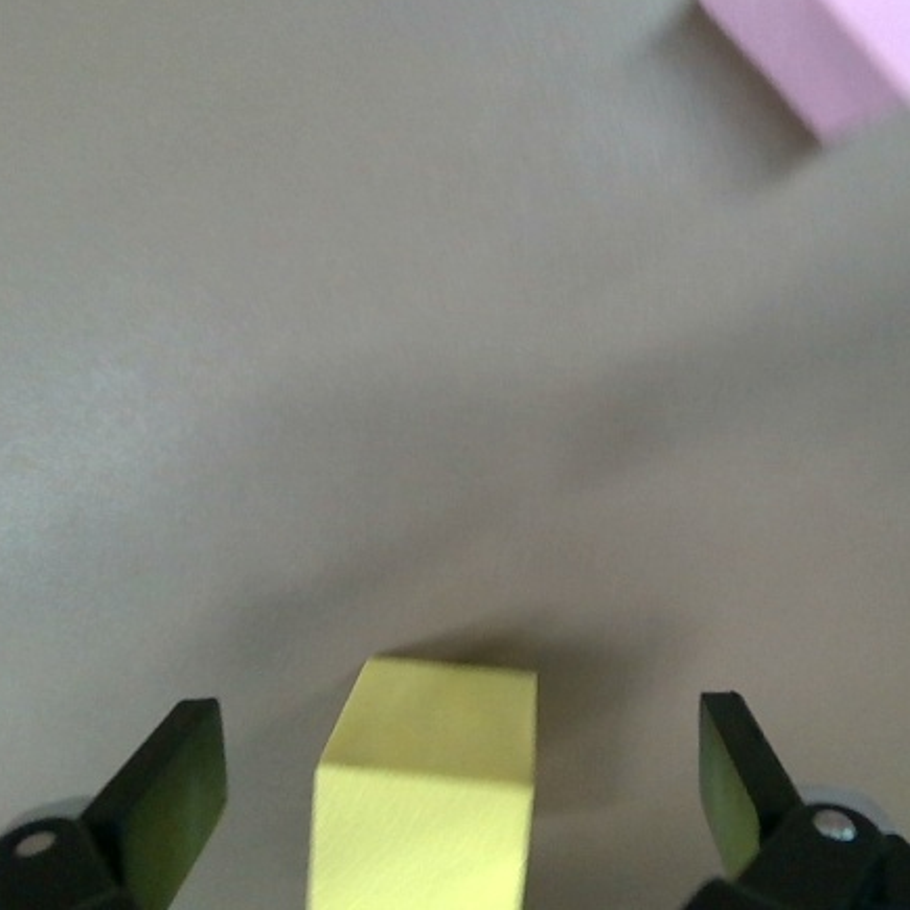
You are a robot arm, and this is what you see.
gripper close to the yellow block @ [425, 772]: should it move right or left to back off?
right
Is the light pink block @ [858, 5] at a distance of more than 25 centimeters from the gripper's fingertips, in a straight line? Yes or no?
No
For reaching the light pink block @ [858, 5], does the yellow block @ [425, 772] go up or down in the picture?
up
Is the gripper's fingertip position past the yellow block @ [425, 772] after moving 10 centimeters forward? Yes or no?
Yes
